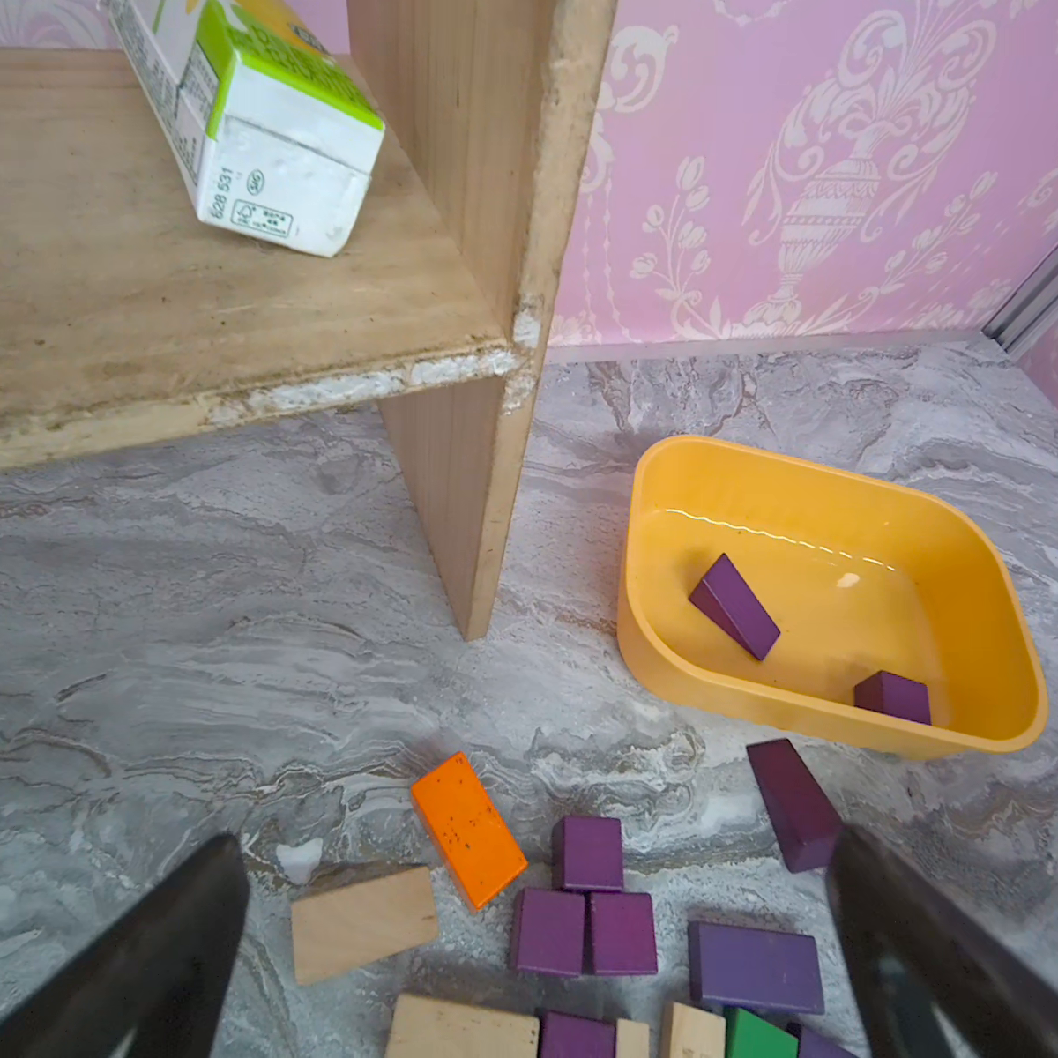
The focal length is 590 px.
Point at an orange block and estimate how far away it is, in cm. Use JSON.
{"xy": [455, 806], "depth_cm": 28.4}
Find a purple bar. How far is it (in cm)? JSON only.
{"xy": [584, 835], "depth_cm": 28.7}
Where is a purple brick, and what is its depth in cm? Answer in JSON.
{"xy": [726, 600], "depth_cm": 38.3}
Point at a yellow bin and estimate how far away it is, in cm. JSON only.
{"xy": [878, 578], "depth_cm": 43.6}
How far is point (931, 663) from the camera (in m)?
0.40
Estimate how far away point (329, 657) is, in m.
0.34
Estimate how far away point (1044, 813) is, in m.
0.36
